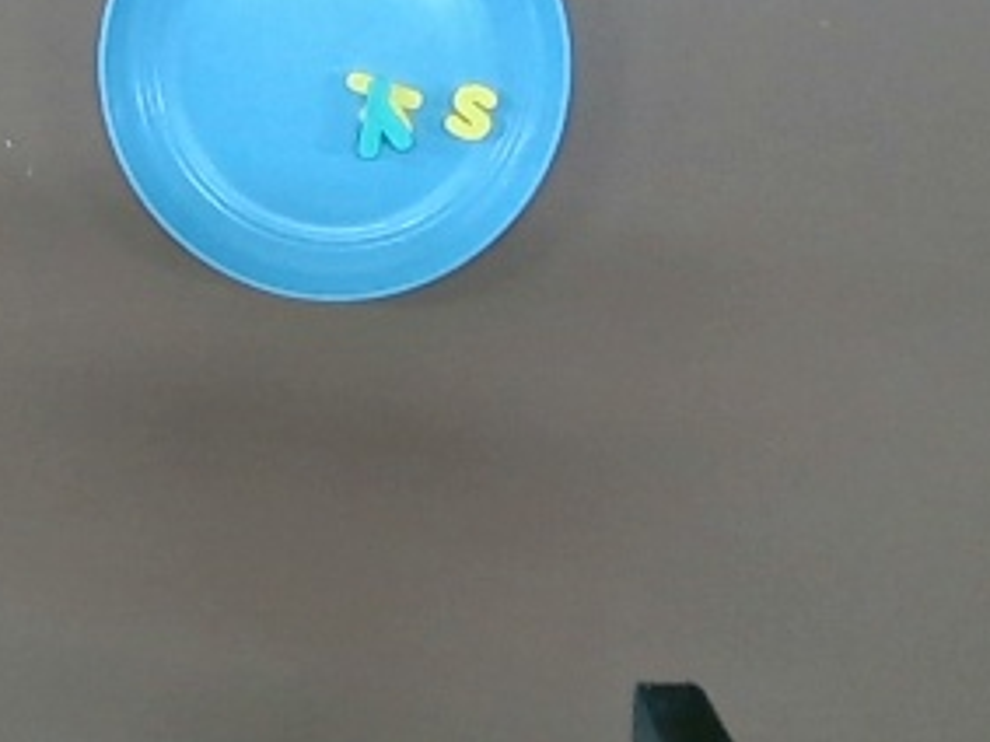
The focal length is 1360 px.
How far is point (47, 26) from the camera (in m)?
0.59
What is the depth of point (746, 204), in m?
0.59
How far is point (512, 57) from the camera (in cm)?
57.8
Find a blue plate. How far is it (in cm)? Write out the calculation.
Position in the image: (243, 47)
Endpoints: (99, 68), (571, 68)
Size in pixels = 571 - 99 = 472 px
Actual size ≈ 19.8 cm
Distance from the camera = focal length × actual size / size in pixels = 1360 × 19.8 / 472 = 57.1 cm
